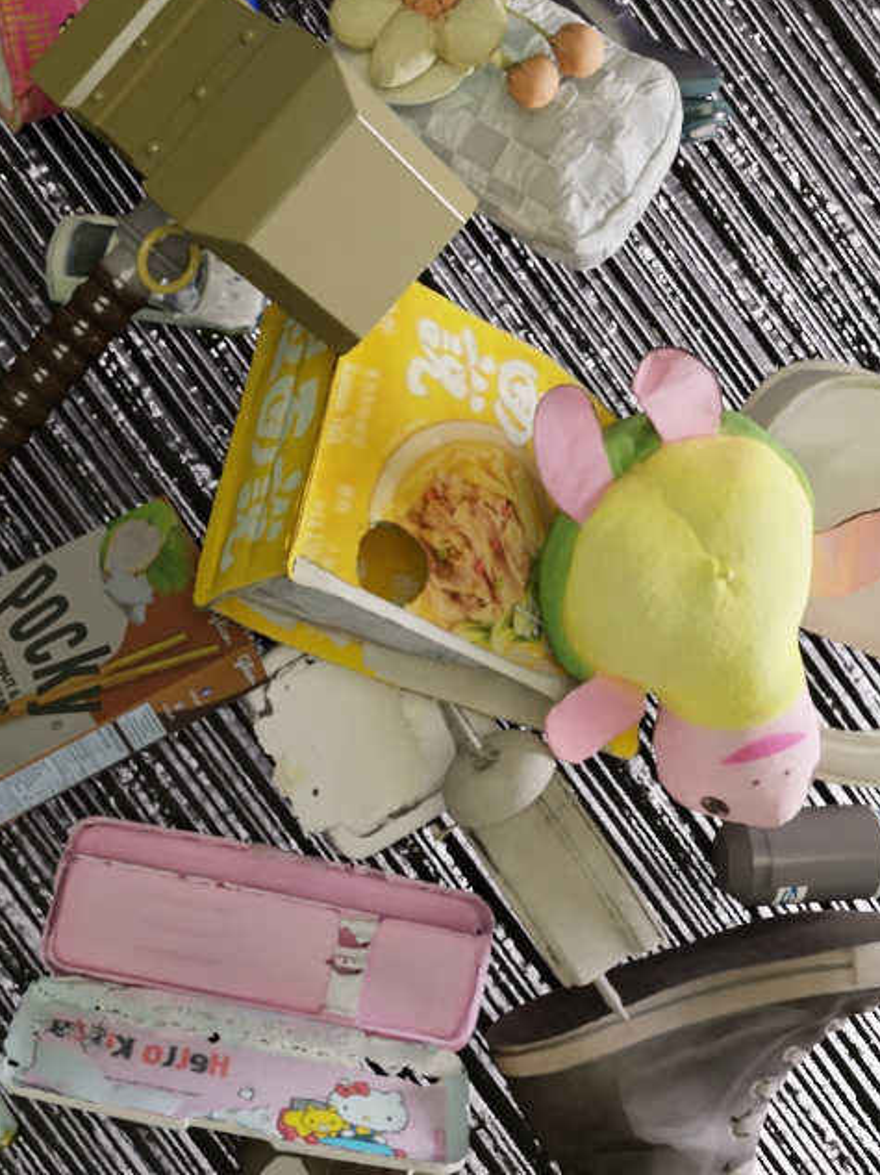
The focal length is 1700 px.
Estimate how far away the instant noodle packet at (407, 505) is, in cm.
76.9
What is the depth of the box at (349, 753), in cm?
78.1
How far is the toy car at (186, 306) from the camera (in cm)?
80.4
